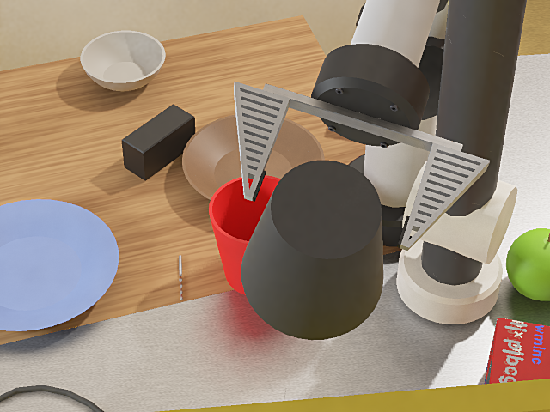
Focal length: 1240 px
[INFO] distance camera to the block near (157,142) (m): 1.23
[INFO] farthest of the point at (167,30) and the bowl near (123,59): point at (167,30)
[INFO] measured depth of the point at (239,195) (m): 1.14
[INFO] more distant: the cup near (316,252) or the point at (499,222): point at (499,222)
